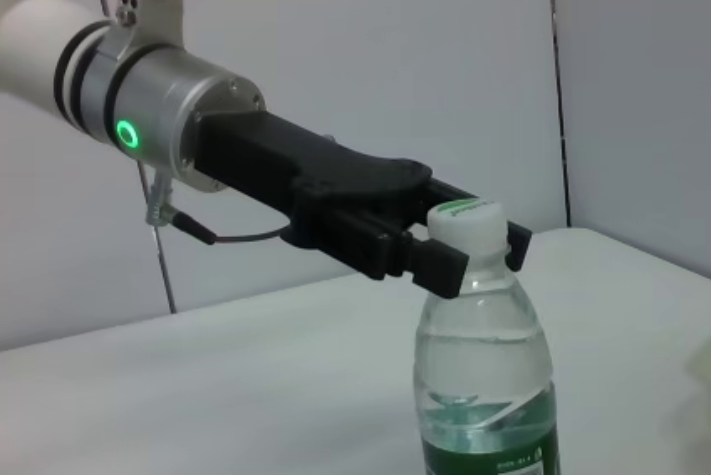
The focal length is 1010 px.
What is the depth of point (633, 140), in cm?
90.5
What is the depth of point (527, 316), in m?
0.416
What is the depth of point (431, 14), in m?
0.924
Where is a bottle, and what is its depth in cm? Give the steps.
Position in the image: (483, 366)
Edge pixels: (418, 412), (554, 401)
Size in pixels = sqrt((554 - 418)^2 + (412 - 401)^2) = 136 px
Real size: about 5.7 cm
Distance from the camera = focal length * real size / size in pixels = 1010 * 5.7 / 136 = 42.3 cm
